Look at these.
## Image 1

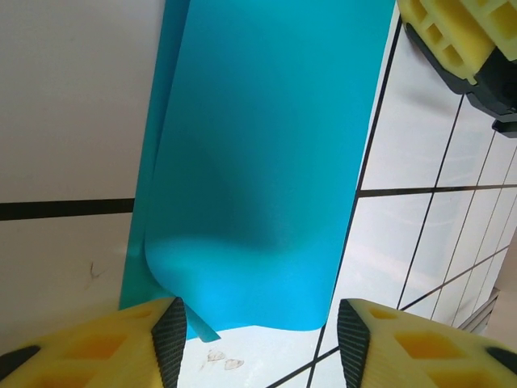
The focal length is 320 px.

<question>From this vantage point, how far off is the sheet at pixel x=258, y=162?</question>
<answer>11 centimetres.</answer>
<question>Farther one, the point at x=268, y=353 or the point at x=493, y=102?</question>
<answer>The point at x=268, y=353.</answer>
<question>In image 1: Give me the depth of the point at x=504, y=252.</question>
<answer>49 centimetres.</answer>
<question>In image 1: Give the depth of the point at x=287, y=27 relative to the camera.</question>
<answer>10 centimetres.</answer>
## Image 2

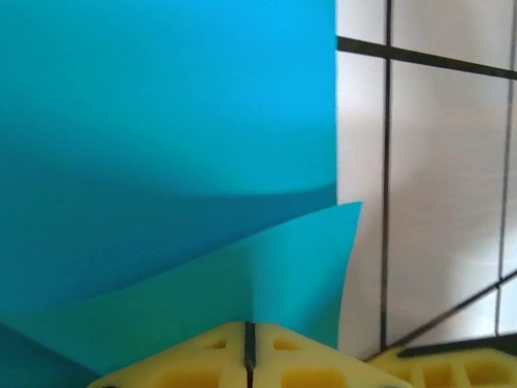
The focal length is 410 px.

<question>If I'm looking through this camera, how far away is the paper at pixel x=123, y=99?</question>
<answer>8 centimetres.</answer>
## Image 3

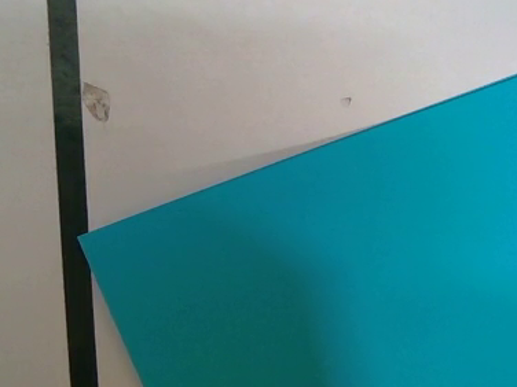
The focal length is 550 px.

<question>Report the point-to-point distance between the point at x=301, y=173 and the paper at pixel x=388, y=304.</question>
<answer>3 centimetres.</answer>
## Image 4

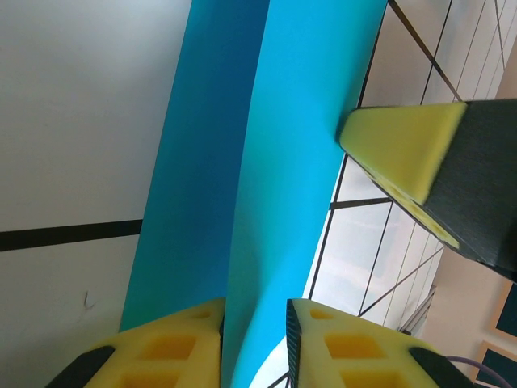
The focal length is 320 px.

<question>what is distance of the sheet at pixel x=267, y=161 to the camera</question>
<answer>10 centimetres.</answer>
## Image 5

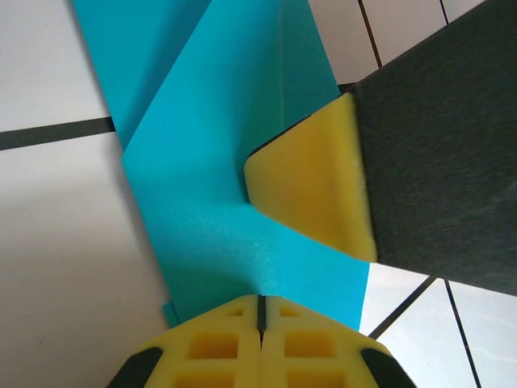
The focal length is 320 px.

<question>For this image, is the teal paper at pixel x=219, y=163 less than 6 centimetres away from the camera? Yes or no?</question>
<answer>No.</answer>
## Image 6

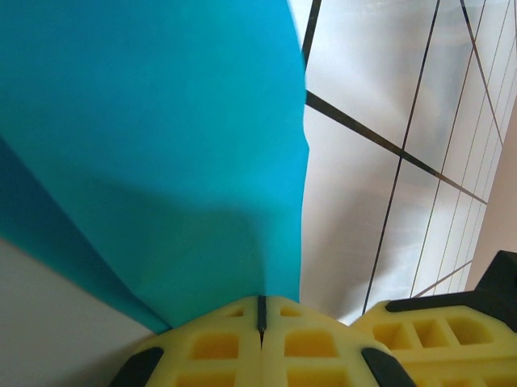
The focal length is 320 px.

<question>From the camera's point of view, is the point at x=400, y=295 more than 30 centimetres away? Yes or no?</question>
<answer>No.</answer>
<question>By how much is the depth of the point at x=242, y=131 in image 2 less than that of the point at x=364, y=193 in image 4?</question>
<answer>10 centimetres.</answer>
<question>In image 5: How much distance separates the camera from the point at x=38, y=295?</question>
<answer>7 centimetres.</answer>
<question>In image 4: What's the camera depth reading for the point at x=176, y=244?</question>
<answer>9 centimetres.</answer>
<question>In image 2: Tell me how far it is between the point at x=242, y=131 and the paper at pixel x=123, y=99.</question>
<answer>3 centimetres.</answer>
